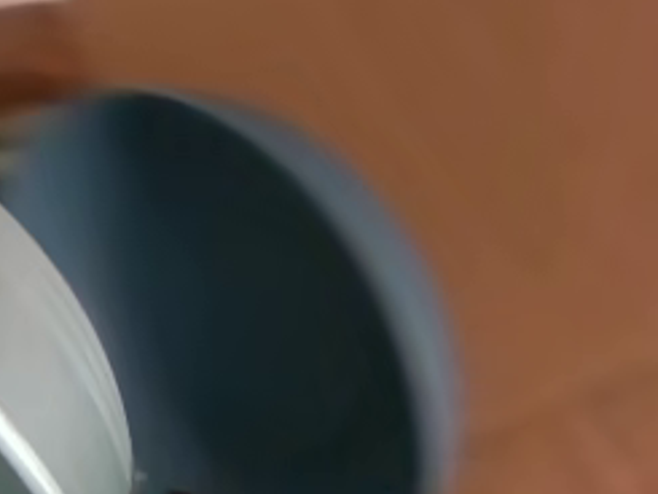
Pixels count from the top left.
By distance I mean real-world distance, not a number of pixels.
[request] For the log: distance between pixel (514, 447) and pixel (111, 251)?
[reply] 30 cm
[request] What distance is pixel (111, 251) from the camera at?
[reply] 35 cm
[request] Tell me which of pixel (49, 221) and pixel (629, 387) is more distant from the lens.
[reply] Pixel (629, 387)
